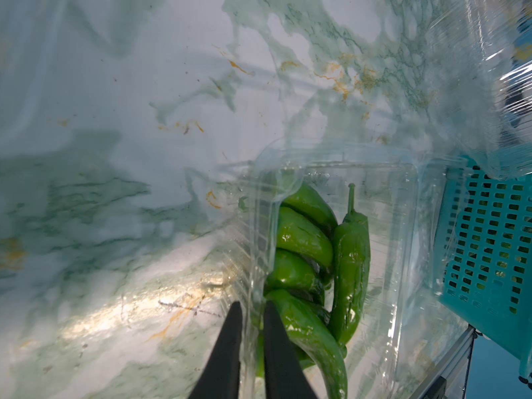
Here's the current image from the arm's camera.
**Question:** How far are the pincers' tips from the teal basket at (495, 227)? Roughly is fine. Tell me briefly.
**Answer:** About 35 centimeters straight-line.

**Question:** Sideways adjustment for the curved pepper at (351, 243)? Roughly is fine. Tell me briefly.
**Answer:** Best guess: 7 centimeters to the right.

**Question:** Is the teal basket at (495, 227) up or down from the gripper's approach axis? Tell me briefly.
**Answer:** Shift down.

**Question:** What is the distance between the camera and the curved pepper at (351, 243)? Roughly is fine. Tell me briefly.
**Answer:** Approximately 14 centimeters.

